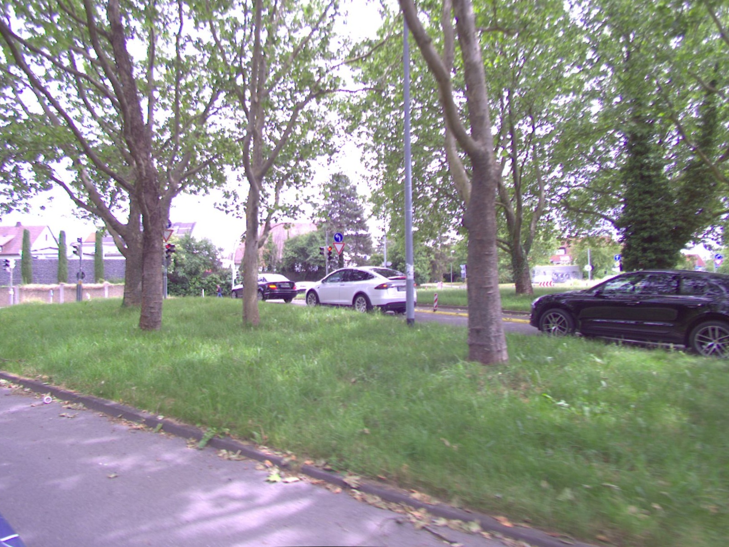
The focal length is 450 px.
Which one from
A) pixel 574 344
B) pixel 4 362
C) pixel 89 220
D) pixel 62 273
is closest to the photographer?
pixel 4 362

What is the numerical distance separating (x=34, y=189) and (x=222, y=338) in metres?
16.4

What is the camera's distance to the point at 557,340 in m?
8.66

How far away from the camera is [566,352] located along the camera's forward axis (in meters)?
7.83

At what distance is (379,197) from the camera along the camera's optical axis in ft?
80.1

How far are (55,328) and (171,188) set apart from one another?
429cm

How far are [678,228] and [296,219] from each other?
18.8 m

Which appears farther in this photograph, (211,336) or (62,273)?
(62,273)

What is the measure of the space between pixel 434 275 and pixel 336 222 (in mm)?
26188

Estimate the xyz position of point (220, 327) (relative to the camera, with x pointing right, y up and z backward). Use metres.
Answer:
(-3.47, -1.26, -10.72)

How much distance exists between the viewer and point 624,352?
7509mm

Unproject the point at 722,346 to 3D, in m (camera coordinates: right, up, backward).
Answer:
(6.21, -1.24, -8.39)

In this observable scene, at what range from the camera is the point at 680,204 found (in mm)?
22077

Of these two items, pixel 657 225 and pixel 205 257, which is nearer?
pixel 657 225

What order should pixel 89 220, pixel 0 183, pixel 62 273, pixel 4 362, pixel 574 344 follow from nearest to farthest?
pixel 4 362, pixel 574 344, pixel 0 183, pixel 89 220, pixel 62 273

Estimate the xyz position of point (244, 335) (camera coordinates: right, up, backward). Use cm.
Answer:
(-264, -133, -984)

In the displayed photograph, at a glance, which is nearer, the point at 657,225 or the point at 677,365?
the point at 677,365

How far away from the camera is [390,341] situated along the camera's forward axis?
911cm

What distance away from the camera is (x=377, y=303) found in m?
15.0

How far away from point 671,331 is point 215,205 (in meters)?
10.8

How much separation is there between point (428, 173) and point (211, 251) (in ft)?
112

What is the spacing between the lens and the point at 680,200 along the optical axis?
1030 inches

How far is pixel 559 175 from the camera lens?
2875 centimetres
